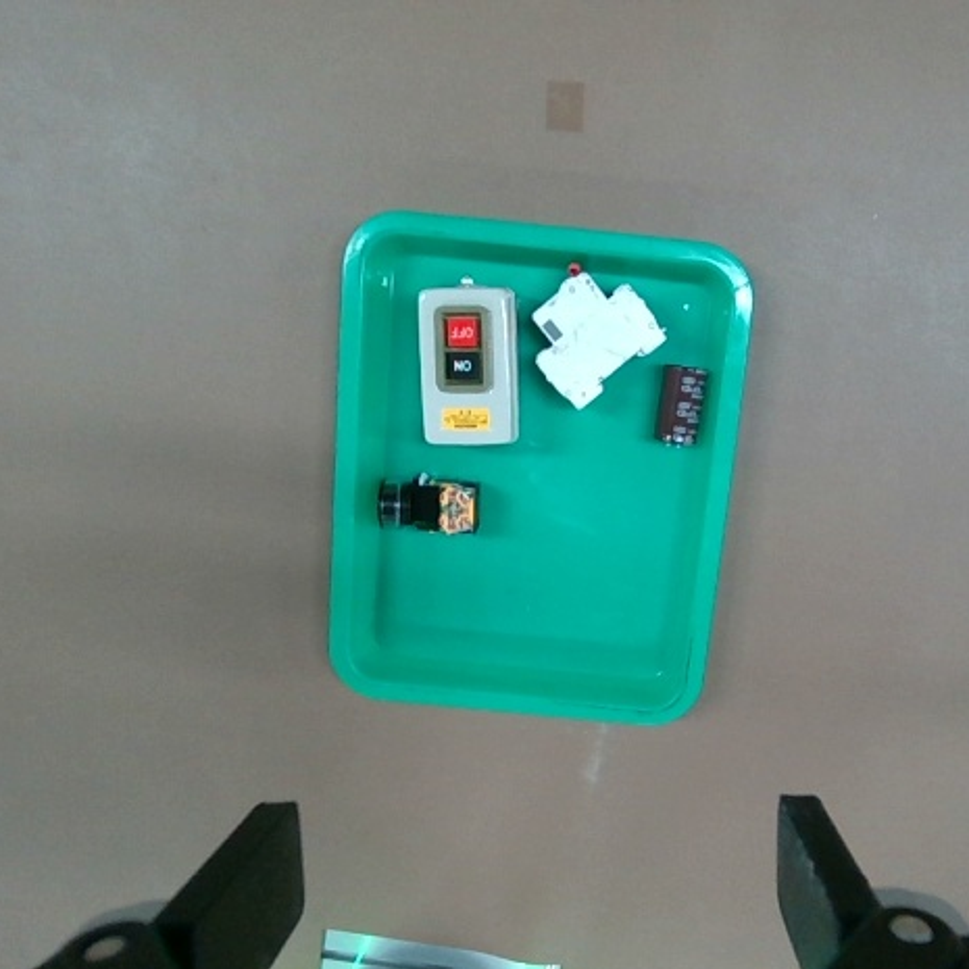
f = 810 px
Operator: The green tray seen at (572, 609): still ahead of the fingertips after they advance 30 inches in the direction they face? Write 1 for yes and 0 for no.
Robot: 0
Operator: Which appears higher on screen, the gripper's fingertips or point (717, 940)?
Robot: the gripper's fingertips
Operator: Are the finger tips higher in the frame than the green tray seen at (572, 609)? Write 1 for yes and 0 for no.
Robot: 0
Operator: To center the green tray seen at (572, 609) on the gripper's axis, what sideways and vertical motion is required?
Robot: 0.3 inches to the left, 1.9 inches down
